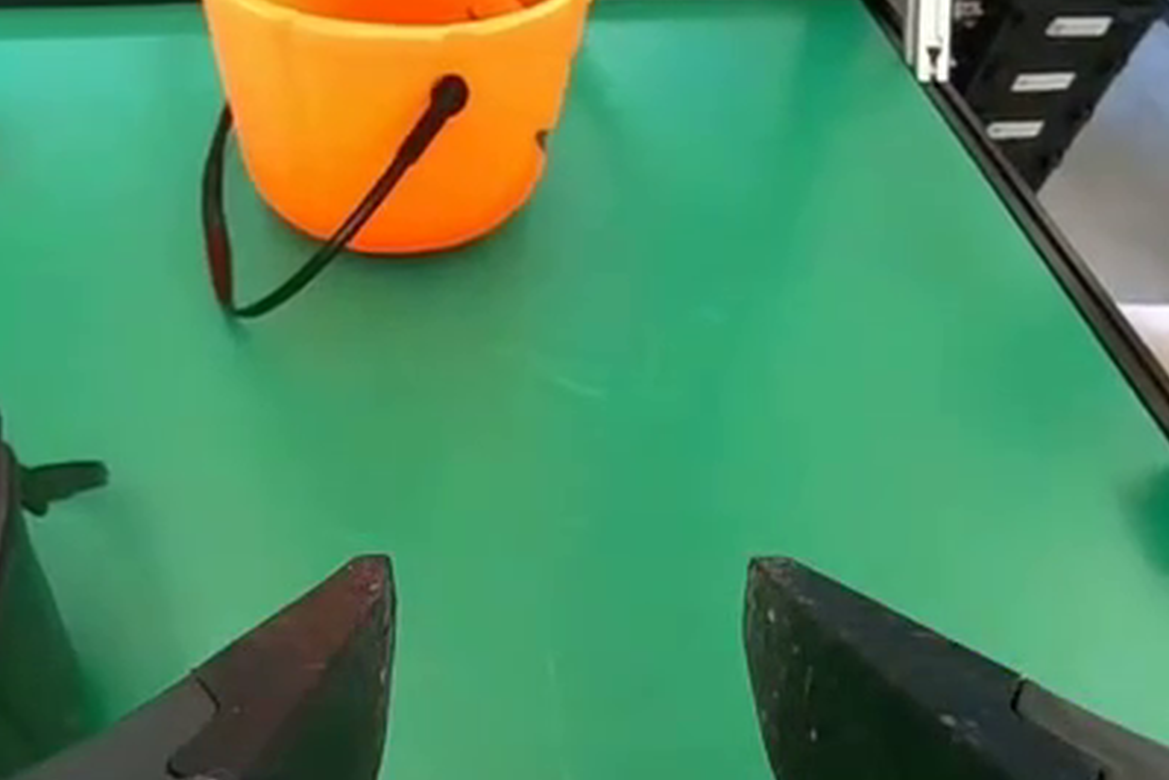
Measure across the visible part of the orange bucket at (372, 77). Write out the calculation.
Physical size ≈ 14.8 cm
Edges: (221, 77), (566, 77)
Size in pixels = 566 − 221 = 345 px
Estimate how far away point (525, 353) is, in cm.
43.5
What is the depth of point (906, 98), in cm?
57.5
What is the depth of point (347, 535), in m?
0.374
